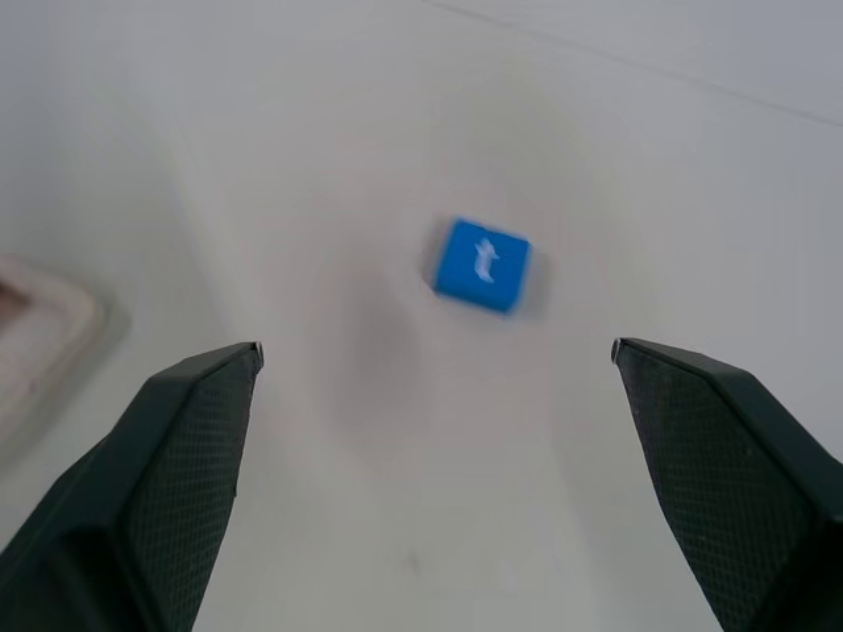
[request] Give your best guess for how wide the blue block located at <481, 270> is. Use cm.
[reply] Approximately 3.1 cm
